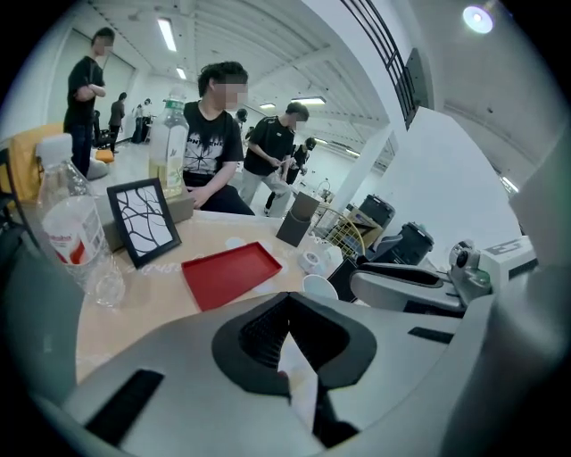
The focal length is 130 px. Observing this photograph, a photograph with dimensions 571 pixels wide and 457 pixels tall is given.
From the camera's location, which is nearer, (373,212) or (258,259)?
(258,259)

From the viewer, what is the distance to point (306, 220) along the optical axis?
0.45 meters

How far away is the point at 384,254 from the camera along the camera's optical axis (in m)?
1.95

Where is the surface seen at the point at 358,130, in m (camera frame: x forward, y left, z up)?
(2.953, -1.950, 2.652)

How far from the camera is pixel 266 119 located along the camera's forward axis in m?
1.10

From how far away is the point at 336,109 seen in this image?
102.39 inches

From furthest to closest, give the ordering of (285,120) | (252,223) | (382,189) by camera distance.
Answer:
(382,189) > (285,120) > (252,223)

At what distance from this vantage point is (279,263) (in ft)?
1.05

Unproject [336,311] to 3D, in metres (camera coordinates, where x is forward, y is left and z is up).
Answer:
(0.071, -0.030, -0.051)

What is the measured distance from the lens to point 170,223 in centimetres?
23.1

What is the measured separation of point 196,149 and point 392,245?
1653mm

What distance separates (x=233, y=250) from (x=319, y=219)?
2285mm

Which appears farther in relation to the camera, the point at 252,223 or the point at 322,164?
the point at 322,164

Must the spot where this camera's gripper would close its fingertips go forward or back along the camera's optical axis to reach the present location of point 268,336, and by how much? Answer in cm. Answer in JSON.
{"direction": "back", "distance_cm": 3.4}

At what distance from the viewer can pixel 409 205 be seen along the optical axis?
1.95 meters

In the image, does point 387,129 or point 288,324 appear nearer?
point 288,324

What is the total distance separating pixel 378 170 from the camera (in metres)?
3.66

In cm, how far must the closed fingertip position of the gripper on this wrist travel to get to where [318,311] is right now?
3.9

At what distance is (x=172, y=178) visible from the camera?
23.6 cm

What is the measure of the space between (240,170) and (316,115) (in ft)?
11.62

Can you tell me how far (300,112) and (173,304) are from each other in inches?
59.89

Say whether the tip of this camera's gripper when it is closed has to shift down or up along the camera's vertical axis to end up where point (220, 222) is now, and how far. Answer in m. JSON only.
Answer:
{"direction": "up", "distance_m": 0.068}

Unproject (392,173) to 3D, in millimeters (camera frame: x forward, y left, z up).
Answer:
(2271, -2191, 1128)

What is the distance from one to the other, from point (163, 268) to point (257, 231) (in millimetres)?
273

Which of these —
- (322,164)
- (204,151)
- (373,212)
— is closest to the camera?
(204,151)

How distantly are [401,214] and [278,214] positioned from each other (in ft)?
7.49

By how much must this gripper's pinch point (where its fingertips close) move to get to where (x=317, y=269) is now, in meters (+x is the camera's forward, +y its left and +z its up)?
(0.220, -0.069, -0.052)
